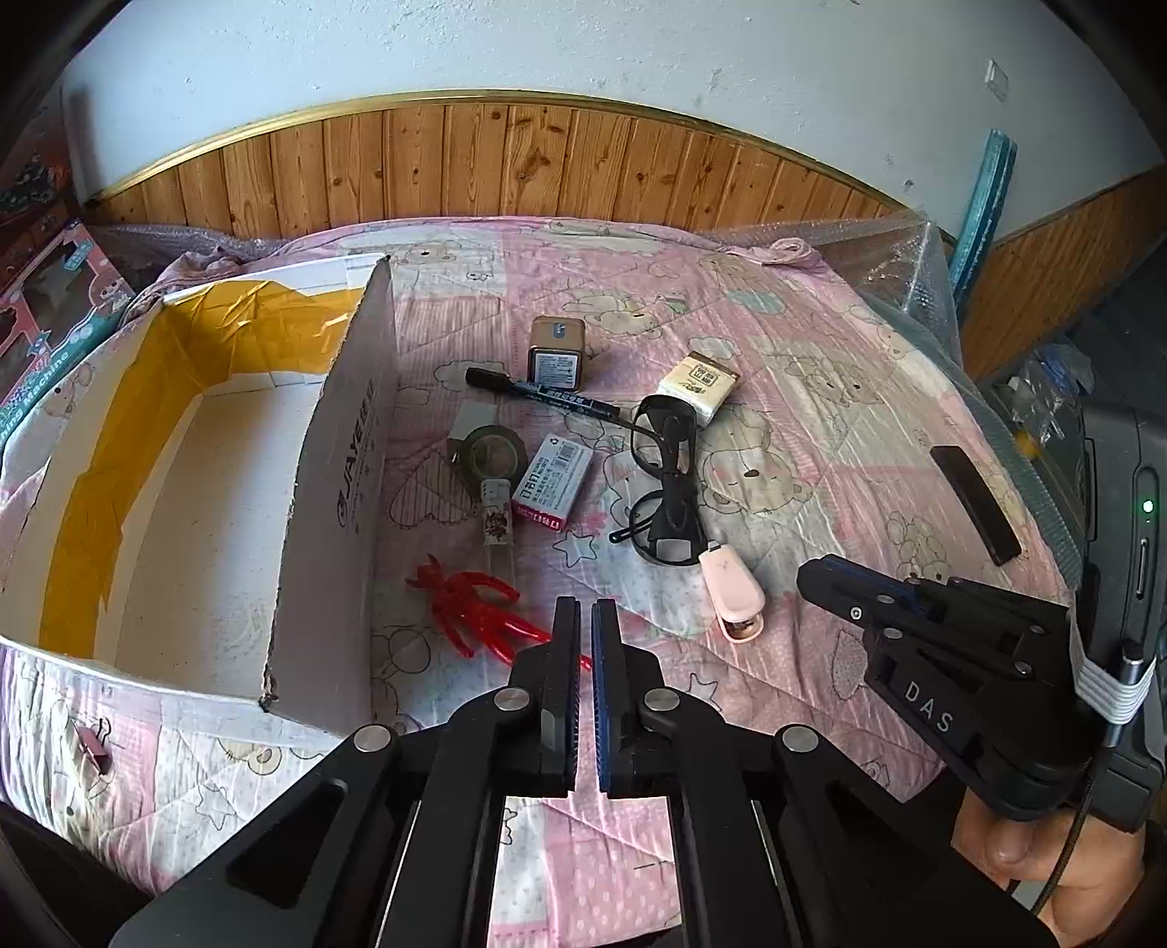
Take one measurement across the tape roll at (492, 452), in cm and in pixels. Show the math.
Physical size ≈ 4.9 cm
Opposite edges: (457, 465), (526, 455)
Size in the image = √((526 - 457)² + (465 - 455)²) = 70 px
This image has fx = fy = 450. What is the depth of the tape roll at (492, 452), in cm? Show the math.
Depth = focal length · physical size / size in the image = 450 · 4.9 / 70 = 31.5 cm
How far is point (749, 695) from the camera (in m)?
0.241
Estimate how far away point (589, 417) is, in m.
0.369
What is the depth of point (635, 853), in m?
0.178
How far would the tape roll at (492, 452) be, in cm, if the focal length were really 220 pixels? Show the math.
Depth = focal length · physical size / size in the image = 220 · 4.9 / 70 = 15.4 cm
